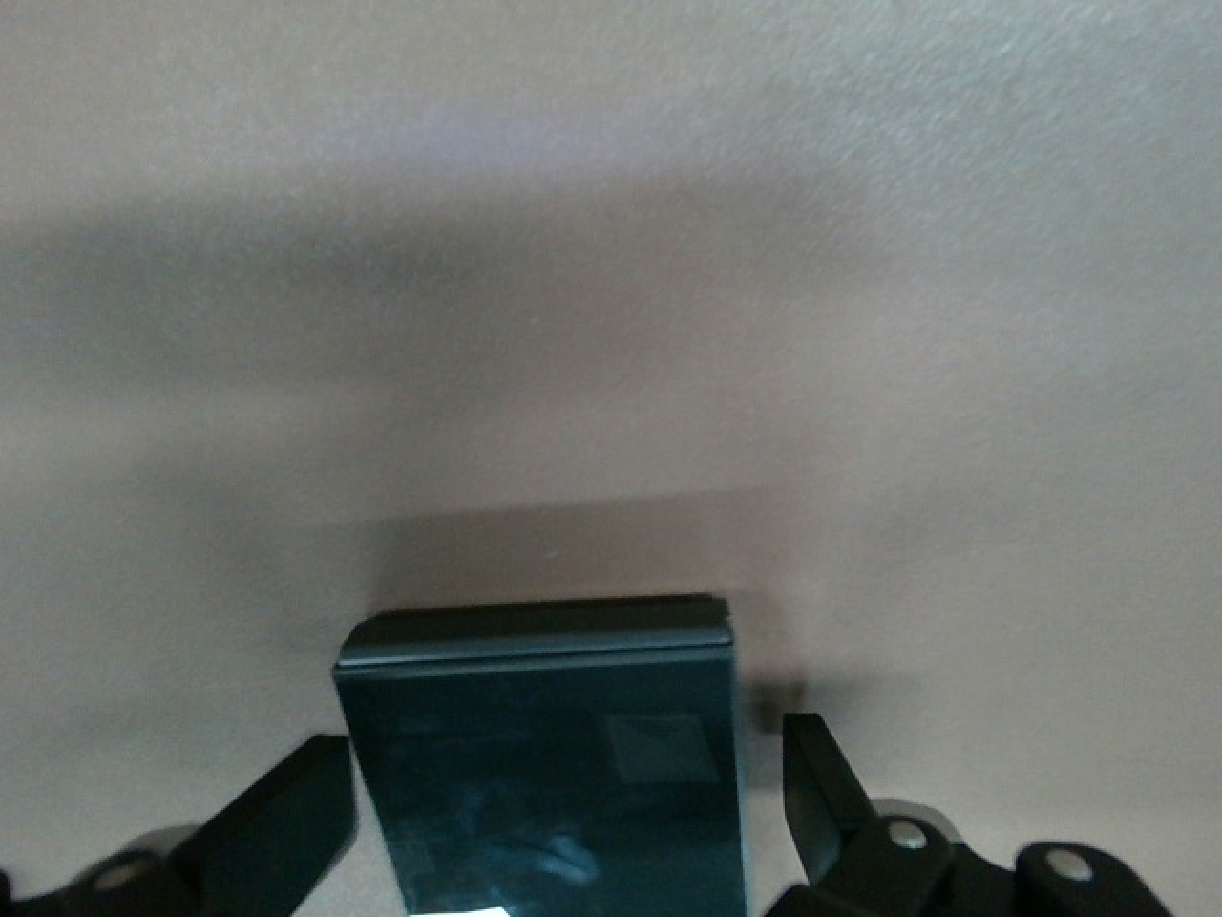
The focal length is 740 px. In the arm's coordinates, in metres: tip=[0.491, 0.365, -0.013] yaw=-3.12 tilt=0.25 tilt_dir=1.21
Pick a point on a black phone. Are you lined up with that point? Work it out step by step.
Black phone: pixel (545, 767)
Going straight down, the gripper lands at: (567, 730)
Gap right in the image ~ 0.000 m
Gap up in the image ~ 0.015 m, ignoring height (the point only appears below the landing spot because of the viewpoint)
Image right, in the arm's axes = (cos(yaw), sin(yaw)) = (cos(-3.12), sin(-3.12)) = (-1.000, -0.022)
Image up, in the arm's axes = (-sin(yaw), cos(yaw)) = (0.022, -1.000)
Move = gap right * image right + gap up * image up = 0.000 * (-1.000, -0.022) + 0.015 * (0.022, -1.000) = (0.000, -0.015) m
Target = tip + move = (0.491, 0.365) + (0.000, -0.015) = (0.491, 0.350) m
Length of the move = sqrt(0.000**2 + (-0.015)**2) = 0.015 m
Lined up (within 0.02 m)? 0.015 < 0.02, so yes
